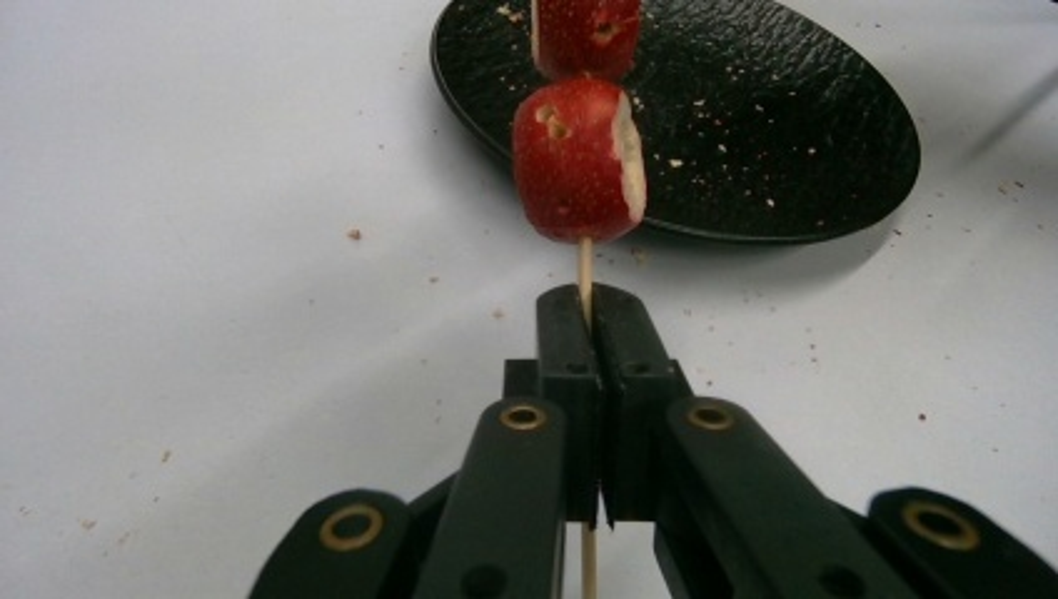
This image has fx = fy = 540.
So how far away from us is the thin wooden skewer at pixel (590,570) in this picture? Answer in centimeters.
9.0 cm
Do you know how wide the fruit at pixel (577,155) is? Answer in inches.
0.8 in
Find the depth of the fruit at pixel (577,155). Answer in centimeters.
8.8 cm
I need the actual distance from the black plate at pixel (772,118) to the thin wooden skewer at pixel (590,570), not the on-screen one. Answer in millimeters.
222 mm
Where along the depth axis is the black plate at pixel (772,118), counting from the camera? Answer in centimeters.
24.2 cm
